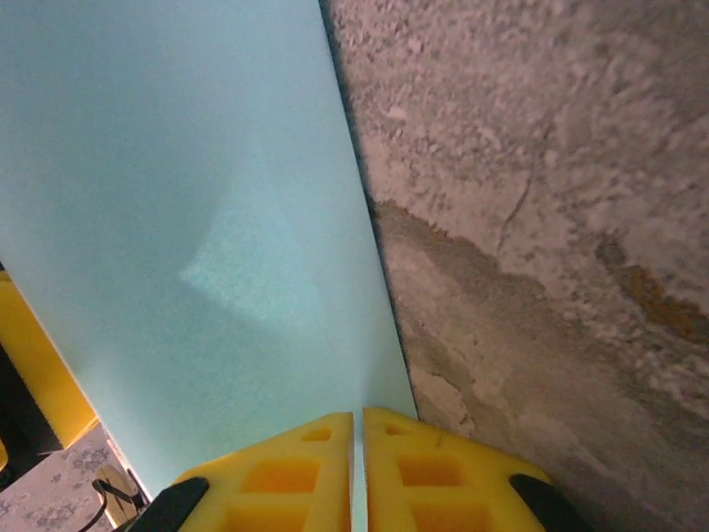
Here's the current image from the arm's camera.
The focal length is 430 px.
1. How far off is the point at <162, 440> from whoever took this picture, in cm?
about 12.6 centimetres
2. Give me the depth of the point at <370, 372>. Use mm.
about 86 millimetres
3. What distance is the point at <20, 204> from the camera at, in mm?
about 102 millimetres
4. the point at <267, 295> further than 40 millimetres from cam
yes
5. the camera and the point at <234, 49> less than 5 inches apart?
yes
